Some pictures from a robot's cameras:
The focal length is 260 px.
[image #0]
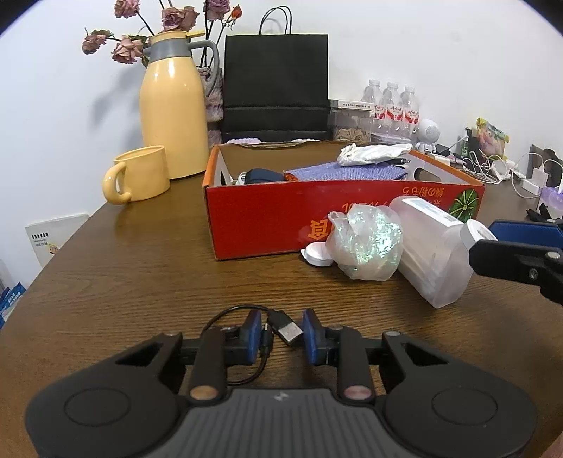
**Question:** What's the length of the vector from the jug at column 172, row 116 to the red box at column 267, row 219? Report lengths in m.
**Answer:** 0.35 metres

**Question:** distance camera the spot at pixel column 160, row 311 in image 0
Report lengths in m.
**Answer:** 0.19 metres

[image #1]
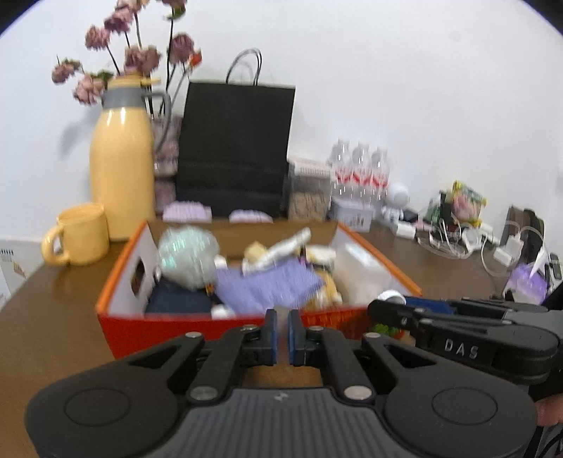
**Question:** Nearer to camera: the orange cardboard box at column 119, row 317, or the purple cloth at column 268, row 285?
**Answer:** the orange cardboard box

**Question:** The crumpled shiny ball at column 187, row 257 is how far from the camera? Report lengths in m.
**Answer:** 0.25 metres

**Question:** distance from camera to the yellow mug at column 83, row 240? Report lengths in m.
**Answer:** 0.33 metres

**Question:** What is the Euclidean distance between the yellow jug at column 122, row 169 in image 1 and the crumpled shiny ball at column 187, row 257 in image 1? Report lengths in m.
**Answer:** 0.29 metres

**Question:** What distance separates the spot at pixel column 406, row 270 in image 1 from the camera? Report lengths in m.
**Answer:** 0.48 metres

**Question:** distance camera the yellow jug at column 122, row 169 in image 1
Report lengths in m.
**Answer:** 0.39 metres

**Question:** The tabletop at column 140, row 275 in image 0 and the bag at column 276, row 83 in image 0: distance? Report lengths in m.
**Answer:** 0.54 metres

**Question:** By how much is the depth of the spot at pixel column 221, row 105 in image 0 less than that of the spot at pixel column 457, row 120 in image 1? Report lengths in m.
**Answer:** 0.11 metres

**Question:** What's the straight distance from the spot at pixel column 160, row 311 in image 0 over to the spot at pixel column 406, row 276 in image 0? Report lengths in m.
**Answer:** 0.20 metres

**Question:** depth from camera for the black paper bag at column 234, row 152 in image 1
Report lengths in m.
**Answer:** 0.56 metres

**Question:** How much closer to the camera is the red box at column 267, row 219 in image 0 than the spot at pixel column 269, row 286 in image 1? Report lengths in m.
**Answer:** 0.05 metres

